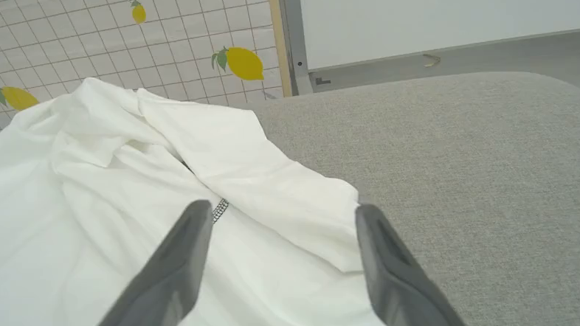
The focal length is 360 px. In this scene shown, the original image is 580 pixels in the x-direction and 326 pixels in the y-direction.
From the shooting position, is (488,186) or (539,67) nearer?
(488,186)

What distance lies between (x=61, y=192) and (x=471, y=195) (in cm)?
31.7

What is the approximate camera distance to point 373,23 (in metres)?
1.023

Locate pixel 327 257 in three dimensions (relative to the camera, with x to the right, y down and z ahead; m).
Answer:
(0.022, 0.057, 0.216)

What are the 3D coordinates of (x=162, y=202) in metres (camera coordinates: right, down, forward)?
(-0.091, 0.028, 0.255)

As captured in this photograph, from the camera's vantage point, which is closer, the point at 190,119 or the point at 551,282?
the point at 551,282

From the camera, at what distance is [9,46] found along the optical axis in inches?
32.11

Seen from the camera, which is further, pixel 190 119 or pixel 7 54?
pixel 7 54

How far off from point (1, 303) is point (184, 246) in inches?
8.49

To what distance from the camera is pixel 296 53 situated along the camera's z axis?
103.6 centimetres

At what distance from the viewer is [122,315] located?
6.8 centimetres

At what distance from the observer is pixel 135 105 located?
30.6 cm

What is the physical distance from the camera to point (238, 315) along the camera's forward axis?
190 millimetres

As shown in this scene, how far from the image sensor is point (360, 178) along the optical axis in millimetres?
276

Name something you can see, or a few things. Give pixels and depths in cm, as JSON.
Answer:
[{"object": "garment", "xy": [93, 231], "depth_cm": 24.3}]

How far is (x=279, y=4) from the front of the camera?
2.645 ft

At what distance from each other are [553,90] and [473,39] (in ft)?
2.635

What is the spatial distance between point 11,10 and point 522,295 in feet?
3.355
